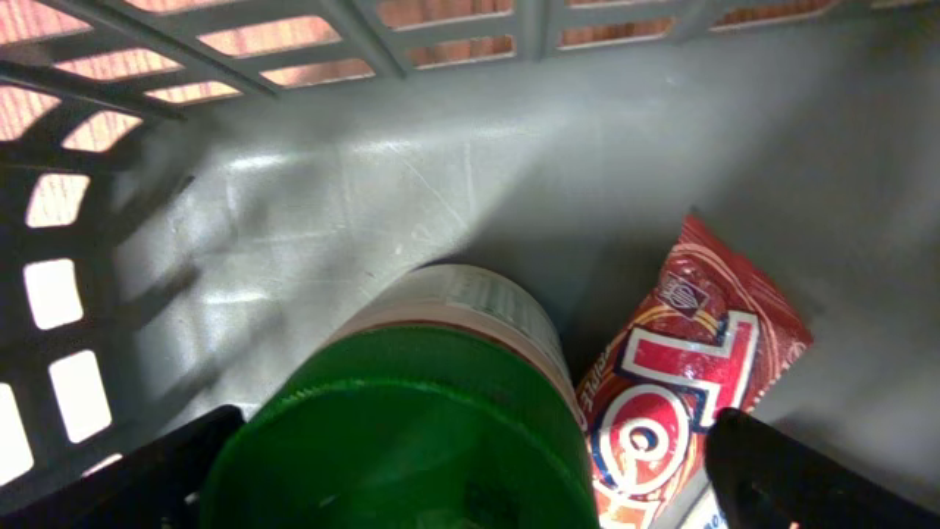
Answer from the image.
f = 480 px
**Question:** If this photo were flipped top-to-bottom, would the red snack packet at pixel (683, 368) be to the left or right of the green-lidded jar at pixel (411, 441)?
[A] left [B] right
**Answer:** [B]

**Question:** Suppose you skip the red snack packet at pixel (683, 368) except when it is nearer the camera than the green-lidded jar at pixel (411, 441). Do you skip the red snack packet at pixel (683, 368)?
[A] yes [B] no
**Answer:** [A]

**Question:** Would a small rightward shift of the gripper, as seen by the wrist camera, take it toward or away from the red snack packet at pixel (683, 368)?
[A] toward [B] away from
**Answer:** [A]

